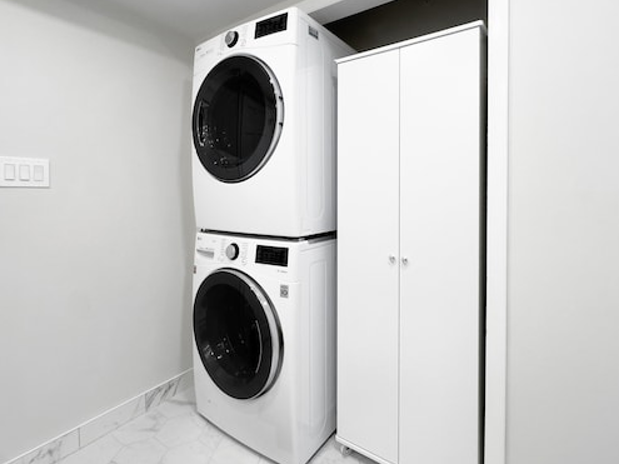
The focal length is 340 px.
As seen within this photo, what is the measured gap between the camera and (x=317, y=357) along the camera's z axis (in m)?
1.52

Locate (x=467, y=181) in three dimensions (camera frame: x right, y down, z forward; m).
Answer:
(0.55, -0.18, 1.14)

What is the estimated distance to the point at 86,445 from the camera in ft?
5.45

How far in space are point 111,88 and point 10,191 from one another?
2.20ft

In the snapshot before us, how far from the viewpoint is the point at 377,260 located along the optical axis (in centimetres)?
138

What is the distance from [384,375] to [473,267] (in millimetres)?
583

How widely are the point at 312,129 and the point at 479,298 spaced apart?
36.6 inches

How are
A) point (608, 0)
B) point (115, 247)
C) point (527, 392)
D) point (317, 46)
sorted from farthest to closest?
point (115, 247), point (317, 46), point (527, 392), point (608, 0)

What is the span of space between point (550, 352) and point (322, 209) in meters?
0.98

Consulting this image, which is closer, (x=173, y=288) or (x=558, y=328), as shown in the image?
(x=558, y=328)

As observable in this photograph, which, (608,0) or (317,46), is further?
(317,46)

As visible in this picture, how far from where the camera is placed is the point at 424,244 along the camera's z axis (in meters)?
1.25

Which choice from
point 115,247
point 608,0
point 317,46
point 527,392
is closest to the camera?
point 608,0

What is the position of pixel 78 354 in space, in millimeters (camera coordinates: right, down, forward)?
(-1086, 573, 1641)

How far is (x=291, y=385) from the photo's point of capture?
1.40 m

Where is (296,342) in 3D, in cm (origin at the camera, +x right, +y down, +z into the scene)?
(-5, 45, 140)

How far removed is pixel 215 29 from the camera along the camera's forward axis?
1.93 metres

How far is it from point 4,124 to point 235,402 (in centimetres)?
153

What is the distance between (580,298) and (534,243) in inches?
7.9

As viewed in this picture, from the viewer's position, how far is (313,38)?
4.70ft

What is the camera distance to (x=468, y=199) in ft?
3.74

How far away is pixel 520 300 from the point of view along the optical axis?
111 cm

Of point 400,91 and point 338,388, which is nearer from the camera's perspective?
point 400,91
